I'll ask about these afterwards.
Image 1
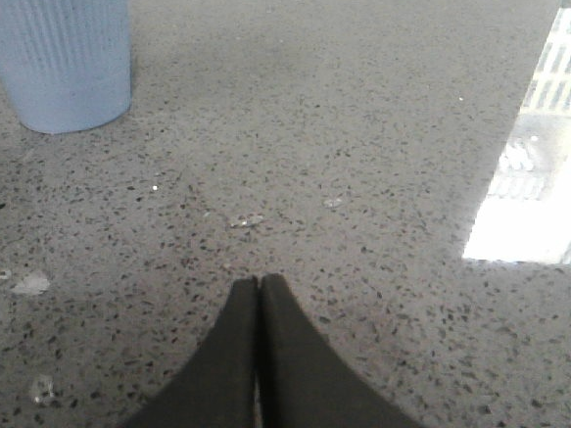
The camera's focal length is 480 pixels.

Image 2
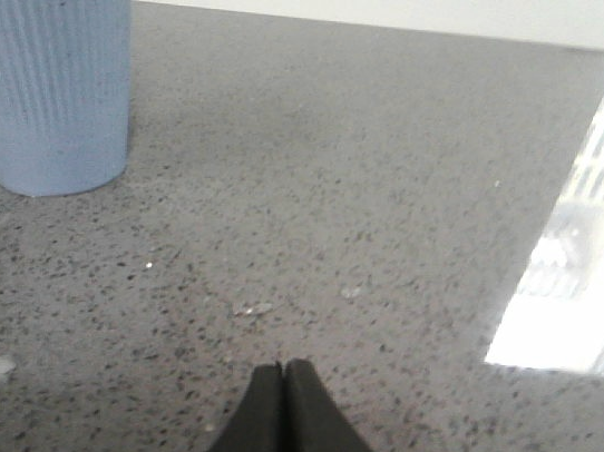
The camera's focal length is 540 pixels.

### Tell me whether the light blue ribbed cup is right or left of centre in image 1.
left

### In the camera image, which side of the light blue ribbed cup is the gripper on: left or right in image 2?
right

